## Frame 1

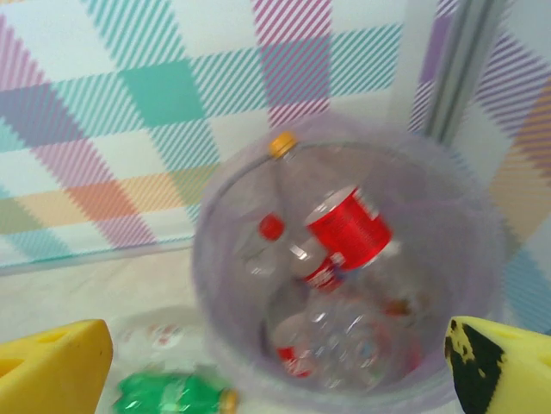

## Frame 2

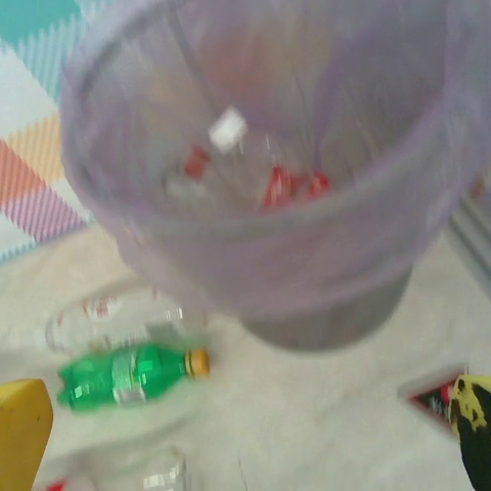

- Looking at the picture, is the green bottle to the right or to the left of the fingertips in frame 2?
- Left.
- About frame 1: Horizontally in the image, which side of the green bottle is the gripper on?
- Right.
